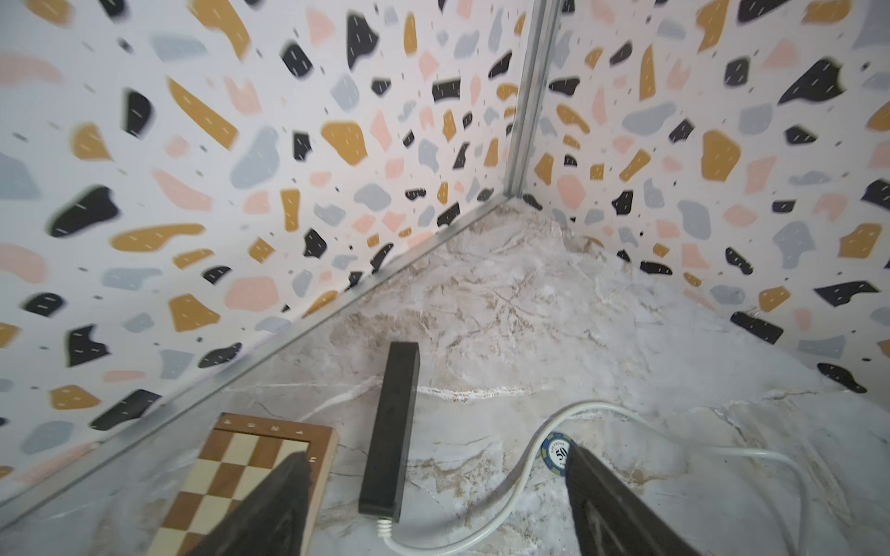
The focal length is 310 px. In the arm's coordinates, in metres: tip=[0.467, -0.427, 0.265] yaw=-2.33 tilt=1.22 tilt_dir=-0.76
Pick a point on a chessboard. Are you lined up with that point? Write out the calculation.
Chessboard: pixel (241, 476)
Spot straight below the gripper: (438, 553)
Offset right in the image: about -0.183 m
Offset up in the image: about 0.050 m
Image right, in the arm's axes = (cos(yaw), sin(yaw)) = (cos(-2.33), sin(-2.33)) = (-0.688, -0.725)
Image up, in the arm's axes = (-sin(yaw), cos(yaw)) = (0.725, -0.688)
Move = offset right * image right + offset up * image up = -0.183 * (-0.688, -0.725) + 0.050 * (0.725, -0.688) = (0.162, 0.098) m
Goal = tip + move = (0.467, -0.427) + (0.162, 0.098) = (0.629, -0.329) m
Distance to move = sqrt(0.162^2 + 0.098^2) = 0.189 m
Lined up (within 0.02 m)? 0.189 >= 0.02, so no
